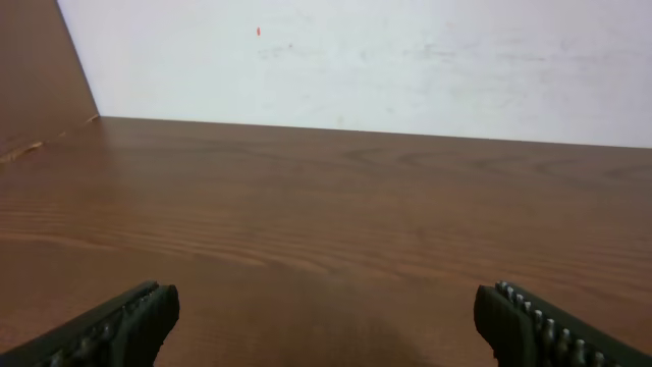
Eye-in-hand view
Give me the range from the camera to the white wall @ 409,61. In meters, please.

0.539 meters.

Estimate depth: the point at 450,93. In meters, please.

0.556 meters.

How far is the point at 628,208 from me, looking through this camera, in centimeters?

41.5 centimeters.

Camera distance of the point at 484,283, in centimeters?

31.2 centimeters.

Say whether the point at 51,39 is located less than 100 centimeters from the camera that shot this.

Yep.

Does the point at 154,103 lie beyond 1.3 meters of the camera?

Nope.

